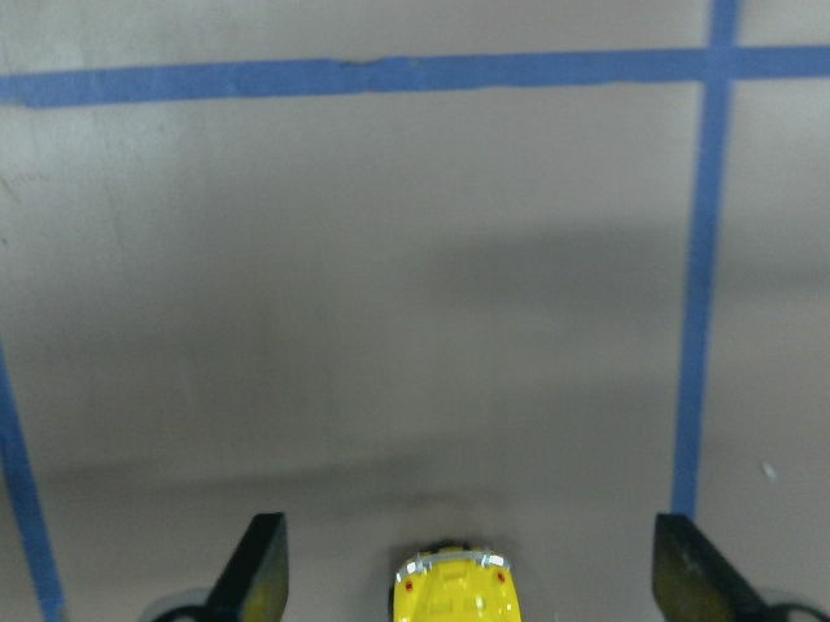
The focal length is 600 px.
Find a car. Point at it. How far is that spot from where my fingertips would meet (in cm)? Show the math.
Where the fingertips would meet: pixel (464, 528), depth ≈ 16.0 cm
Car: pixel (453, 592), depth ≈ 20.2 cm
Forward = object depth - fingertip depth = 20.2 - 16.0 = 4.2 cm
Right of the fingertips ≈ -0.1 cm
Down from the fingertips ≈ 3.7 cm
Straight-line distance = sqrt(forward^2 + right^2 + down^2) = sqrt(4.2^2 + (-0.1)^2 + 3.7^2) = 5.6 cm
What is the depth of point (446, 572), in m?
0.21
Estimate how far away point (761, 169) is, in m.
0.20
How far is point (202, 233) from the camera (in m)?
0.20
